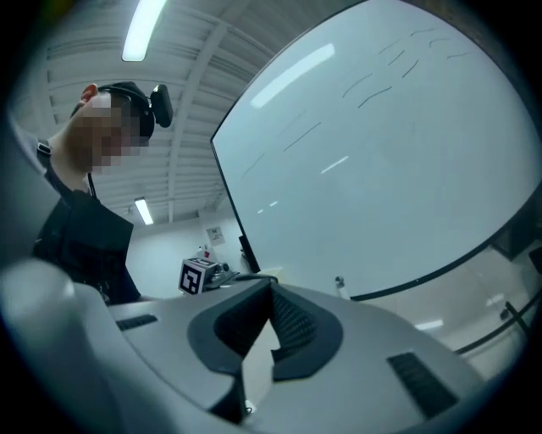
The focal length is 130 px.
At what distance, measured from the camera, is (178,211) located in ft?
11.113

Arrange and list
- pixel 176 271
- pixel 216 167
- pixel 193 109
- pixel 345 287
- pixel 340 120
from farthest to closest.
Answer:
pixel 176 271 > pixel 216 167 > pixel 193 109 > pixel 345 287 > pixel 340 120

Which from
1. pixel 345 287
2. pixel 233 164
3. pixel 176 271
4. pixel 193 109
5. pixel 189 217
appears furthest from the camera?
pixel 189 217

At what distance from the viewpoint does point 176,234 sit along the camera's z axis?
331.9 centimetres

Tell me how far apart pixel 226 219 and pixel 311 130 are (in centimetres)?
439.0

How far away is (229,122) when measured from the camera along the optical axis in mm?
509

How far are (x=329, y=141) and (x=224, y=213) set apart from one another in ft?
14.755

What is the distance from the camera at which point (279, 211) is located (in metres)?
0.404

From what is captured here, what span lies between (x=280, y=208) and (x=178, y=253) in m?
3.977

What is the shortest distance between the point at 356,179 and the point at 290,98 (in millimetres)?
329

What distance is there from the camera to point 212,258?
3253 millimetres

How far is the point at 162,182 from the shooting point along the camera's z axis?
2043 mm

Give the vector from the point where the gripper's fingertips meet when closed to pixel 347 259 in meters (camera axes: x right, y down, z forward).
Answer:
(0.210, 0.064, 0.186)

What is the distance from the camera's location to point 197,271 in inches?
8.05

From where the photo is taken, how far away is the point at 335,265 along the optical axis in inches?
12.29

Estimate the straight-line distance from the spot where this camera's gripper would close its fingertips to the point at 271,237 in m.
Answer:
0.331

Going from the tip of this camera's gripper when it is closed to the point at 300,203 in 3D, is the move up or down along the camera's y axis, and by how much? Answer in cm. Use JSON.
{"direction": "up", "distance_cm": 8.4}

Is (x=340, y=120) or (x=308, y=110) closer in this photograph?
(x=340, y=120)

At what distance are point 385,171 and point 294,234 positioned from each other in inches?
11.48

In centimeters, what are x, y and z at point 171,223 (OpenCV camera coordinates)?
(-302.0, 26.3, 335.5)

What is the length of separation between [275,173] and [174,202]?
351.2 cm

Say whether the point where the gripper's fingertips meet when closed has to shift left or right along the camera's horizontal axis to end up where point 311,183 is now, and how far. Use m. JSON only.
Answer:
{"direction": "right", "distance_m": 0.119}

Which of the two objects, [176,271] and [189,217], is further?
[189,217]

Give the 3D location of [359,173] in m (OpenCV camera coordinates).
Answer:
(0.211, -0.097, 0.256)

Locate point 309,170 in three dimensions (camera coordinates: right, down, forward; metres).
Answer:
(0.108, -0.120, 0.330)

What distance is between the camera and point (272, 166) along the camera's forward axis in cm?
40.1
